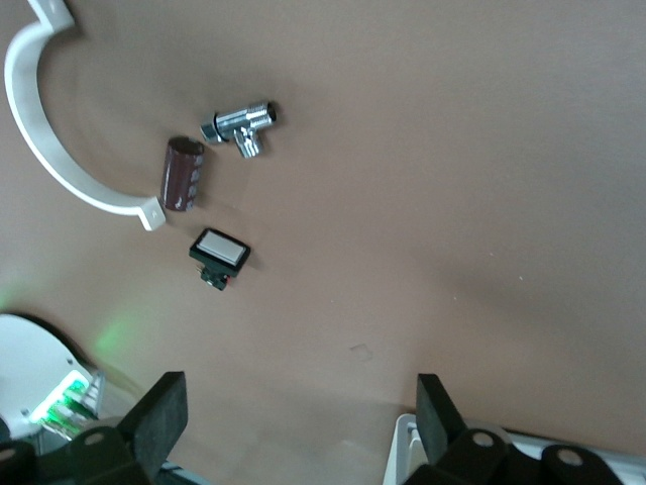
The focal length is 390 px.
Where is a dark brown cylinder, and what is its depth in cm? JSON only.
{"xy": [182, 174], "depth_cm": 32.9}
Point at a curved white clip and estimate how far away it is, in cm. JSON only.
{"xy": [60, 152], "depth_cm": 36.9}
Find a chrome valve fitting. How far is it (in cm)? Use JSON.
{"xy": [241, 125], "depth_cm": 29.7}
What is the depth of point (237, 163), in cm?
33.8
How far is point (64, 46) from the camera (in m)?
0.32
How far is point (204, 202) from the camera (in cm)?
36.9
